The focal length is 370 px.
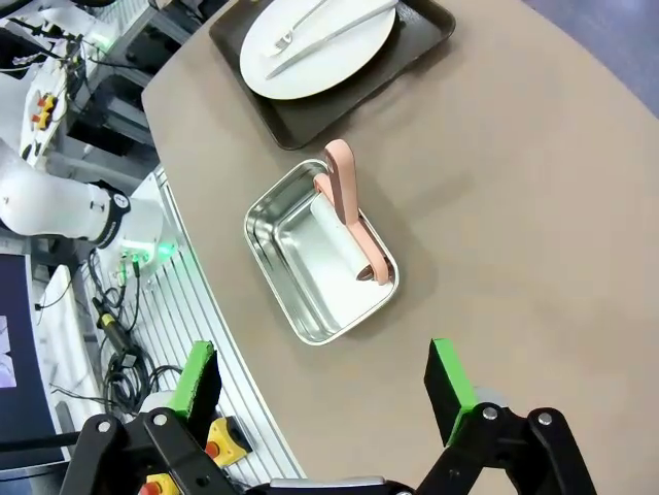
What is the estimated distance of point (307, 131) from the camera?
477 millimetres

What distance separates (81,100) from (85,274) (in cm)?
102.9

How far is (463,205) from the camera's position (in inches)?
14.91

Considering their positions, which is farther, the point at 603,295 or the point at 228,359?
the point at 228,359

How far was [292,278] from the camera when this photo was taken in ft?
1.455

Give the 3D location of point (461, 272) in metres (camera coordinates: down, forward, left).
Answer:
(0.017, 0.369, -0.135)

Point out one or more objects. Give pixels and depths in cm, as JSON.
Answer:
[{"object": "plate", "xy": [340, 46], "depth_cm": 46.0}, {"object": "table", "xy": [514, 206], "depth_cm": 35.4}]

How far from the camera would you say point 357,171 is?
0.439 m

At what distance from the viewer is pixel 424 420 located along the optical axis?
0.359 meters

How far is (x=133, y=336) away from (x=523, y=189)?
0.849 m

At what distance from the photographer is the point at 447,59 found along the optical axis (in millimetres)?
410

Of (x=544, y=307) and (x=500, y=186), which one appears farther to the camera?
(x=500, y=186)

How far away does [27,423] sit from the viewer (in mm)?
624

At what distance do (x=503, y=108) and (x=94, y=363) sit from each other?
1.031m

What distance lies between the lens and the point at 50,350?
2.981 ft

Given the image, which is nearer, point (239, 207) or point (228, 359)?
point (239, 207)

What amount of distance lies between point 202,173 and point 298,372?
34.0 cm

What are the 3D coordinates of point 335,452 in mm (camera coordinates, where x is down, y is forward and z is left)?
(228, 395, -5)
